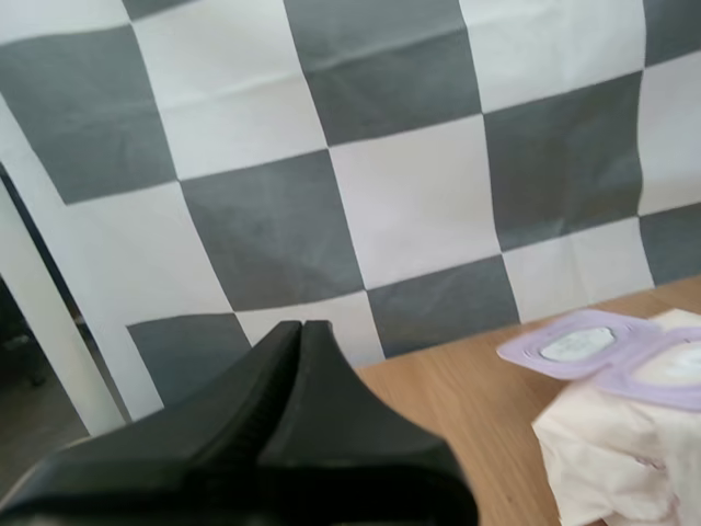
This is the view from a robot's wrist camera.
**what is distance of the surface at (x=256, y=144) to the camera
Measure in centimetres.**
43.2 cm

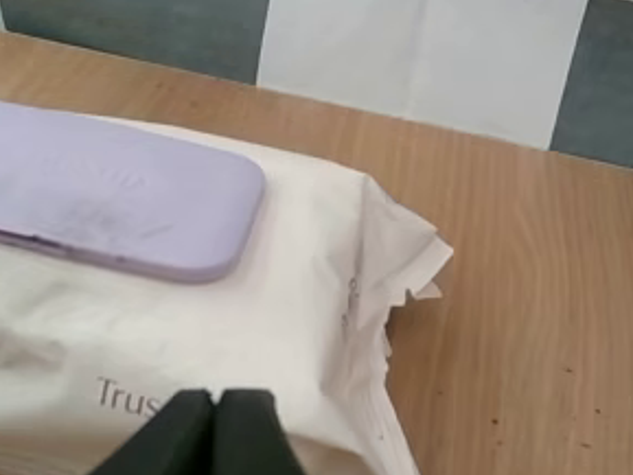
**what is distance of the surface at (x=347, y=138) to the camera
Measure in centimetres.**
42.0 cm

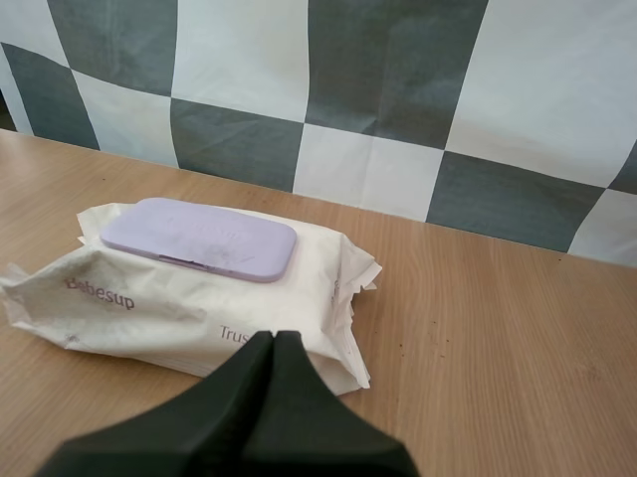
**what is distance of the surface at (x=529, y=348) to the camera
Measure in centimetres.**
29.1 cm

